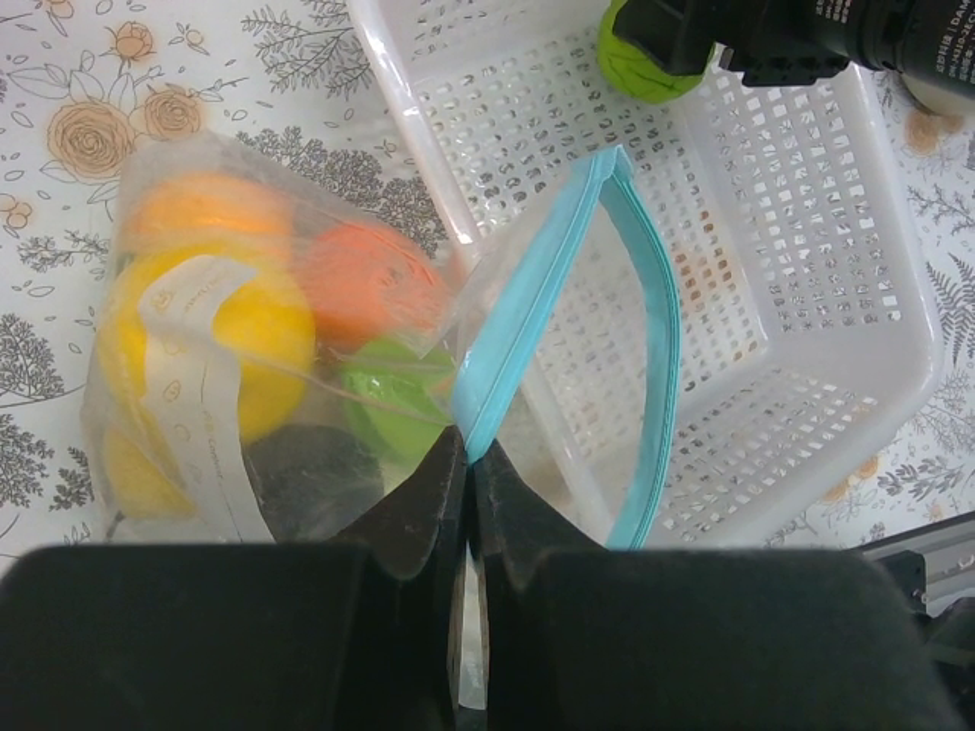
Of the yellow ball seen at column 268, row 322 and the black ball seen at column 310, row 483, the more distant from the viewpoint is the black ball.
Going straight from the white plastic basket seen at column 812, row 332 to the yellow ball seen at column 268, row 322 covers 37.5 cm.
